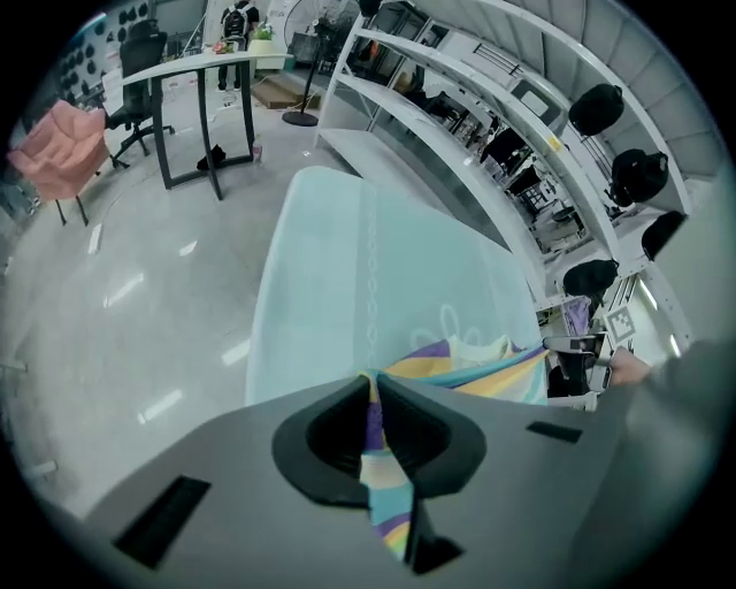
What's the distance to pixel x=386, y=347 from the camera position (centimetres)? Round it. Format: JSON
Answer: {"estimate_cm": 17}
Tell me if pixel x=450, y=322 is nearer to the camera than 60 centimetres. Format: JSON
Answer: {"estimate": true}
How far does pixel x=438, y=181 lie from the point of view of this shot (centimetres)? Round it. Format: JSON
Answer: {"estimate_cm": 128}
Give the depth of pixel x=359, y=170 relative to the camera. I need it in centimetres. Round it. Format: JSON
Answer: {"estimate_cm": 110}
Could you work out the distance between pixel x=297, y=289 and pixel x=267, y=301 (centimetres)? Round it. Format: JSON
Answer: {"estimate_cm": 3}
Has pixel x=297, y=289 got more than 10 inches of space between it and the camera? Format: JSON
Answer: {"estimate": false}
